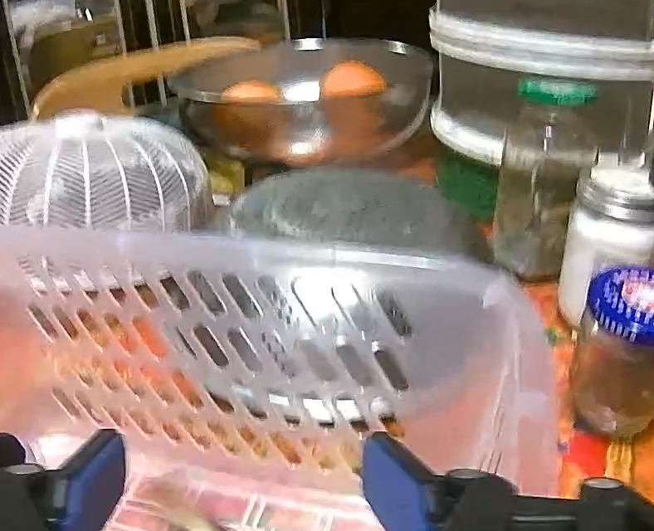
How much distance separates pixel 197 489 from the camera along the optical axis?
29.1 cm

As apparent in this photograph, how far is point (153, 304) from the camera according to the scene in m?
0.271

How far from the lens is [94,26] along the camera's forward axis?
1024 millimetres

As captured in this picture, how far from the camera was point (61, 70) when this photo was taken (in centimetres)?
103.1

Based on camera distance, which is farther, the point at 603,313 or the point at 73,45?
the point at 73,45

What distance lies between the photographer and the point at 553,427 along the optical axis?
0.525 feet

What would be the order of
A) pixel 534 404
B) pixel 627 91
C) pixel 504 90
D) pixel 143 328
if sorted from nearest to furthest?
pixel 534 404 → pixel 143 328 → pixel 627 91 → pixel 504 90

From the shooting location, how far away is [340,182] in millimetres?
448

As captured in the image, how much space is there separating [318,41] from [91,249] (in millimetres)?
609

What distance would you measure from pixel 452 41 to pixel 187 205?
271mm

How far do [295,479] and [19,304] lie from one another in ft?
0.549

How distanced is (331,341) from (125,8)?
0.999 m

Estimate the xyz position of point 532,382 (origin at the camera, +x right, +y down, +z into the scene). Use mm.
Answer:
(62, 34, 177)

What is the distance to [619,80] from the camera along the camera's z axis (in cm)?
42.9

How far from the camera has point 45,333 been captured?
0.971 feet

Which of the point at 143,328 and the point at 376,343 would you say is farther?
the point at 143,328

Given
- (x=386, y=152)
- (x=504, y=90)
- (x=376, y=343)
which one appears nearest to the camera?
(x=376, y=343)

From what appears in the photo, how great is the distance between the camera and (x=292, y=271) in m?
0.249

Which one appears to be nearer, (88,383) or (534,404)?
(534,404)

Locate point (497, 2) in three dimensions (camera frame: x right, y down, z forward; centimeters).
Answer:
(14.7, -21.7, 46.9)

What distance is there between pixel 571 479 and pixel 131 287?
0.245m

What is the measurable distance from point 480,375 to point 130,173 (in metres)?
0.292

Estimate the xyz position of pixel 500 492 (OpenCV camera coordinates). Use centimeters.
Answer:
(2.8, 3.5, 9.0)
